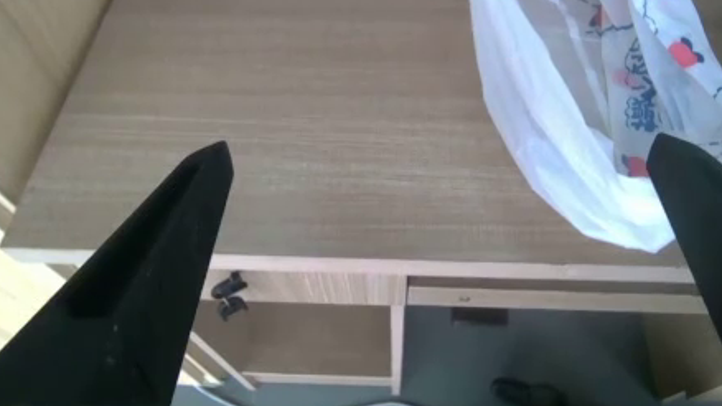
[request] At what distance from the camera does point (177, 10) appear? Reply in plain English.
[reply] Looking through the camera, point (177, 10) is about 555 millimeters away.
[request] Relative to the camera, is point (307, 0) farther off than the counter at pixel (305, 121)? (Y/N)
[reply] Y
[request] Point (256, 99) is how far from the camera? Reply in plain English.
[reply] In camera coordinates, point (256, 99) has a depth of 491 millimeters.
[request] Can you tell how far point (618, 401) is from the camera? Reply in plain English.
[reply] Seen from the camera, point (618, 401) lies at a depth of 997 millimeters.
[request] Is the distance from the camera to point (424, 266) greater than the distance to point (614, 38)? (Y/N)
[reply] N
[request] How much distance separates the camera from point (195, 202)? Reply in plain English.
[reply] Point (195, 202) sits 114 millimeters from the camera.
[request] Compute the norm of the vector from the counter at pixel (305, 121) to point (618, 401). Reply in plain English.
[reply] The distance of the counter at pixel (305, 121) from point (618, 401) is about 856 millimeters.
